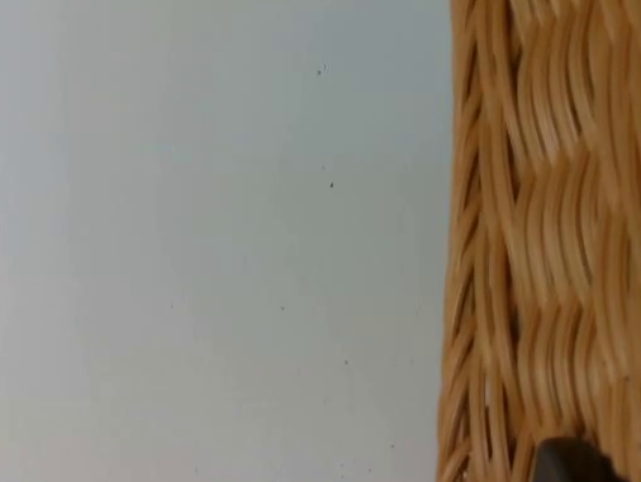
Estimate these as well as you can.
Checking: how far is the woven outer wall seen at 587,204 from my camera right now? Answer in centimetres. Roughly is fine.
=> 12 centimetres
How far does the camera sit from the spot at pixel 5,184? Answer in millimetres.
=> 232 millimetres
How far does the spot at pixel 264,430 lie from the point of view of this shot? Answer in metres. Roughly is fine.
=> 0.23 metres
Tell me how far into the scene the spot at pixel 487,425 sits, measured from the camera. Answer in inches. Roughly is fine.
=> 6 inches
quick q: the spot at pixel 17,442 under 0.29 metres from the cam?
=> yes
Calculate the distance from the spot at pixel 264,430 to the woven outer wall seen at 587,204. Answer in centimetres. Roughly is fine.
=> 14 centimetres
